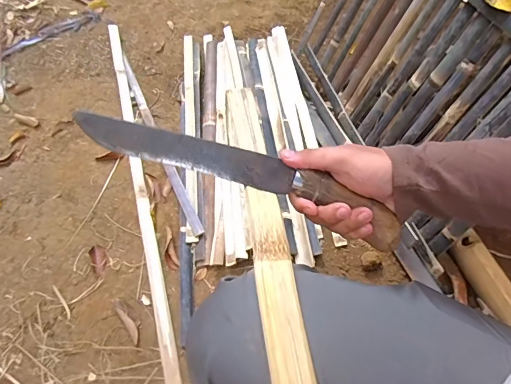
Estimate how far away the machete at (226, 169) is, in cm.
40.8
